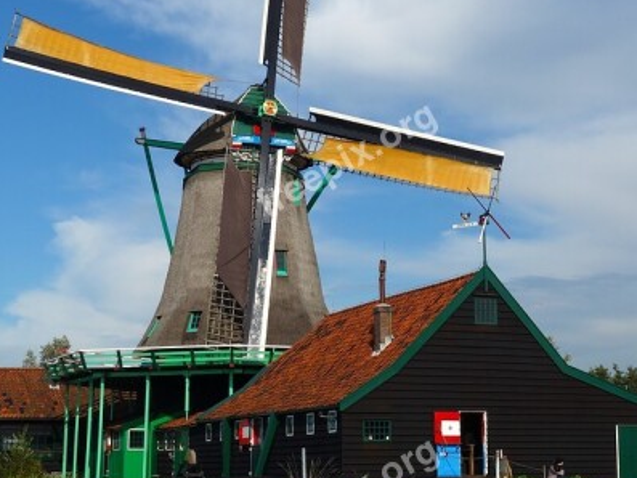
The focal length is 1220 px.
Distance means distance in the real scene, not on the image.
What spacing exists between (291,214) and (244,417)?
36.5ft

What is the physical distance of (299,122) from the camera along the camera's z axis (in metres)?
50.5

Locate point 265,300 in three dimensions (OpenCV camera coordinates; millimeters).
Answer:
(-2065, 2420, 48172)

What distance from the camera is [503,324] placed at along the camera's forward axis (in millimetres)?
38835

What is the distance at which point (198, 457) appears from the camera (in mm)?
47139

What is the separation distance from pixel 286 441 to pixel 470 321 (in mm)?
7377

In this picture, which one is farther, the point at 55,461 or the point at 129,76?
the point at 55,461

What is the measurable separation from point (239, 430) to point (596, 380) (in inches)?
485

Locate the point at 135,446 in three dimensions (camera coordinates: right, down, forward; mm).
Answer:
(-7420, 8448, 50391)

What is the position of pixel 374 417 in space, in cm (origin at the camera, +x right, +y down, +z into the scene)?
(170, 540, 3701)

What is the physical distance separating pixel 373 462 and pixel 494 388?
467 cm

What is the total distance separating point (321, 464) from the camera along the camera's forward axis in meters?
37.9

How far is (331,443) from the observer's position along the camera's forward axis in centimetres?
3754

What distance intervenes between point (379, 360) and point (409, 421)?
2.46 m

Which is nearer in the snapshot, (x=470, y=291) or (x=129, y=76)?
(x=470, y=291)

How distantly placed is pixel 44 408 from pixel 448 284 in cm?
2920

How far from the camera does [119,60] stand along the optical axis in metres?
48.4

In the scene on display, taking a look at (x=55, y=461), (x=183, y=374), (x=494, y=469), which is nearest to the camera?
(x=494, y=469)

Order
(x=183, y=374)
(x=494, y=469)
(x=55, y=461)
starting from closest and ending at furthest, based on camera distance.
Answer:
1. (x=494, y=469)
2. (x=183, y=374)
3. (x=55, y=461)

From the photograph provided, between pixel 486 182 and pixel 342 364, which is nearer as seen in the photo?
pixel 342 364

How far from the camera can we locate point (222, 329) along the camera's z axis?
160 feet

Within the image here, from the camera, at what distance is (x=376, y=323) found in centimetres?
4027

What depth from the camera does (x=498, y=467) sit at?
1473 inches
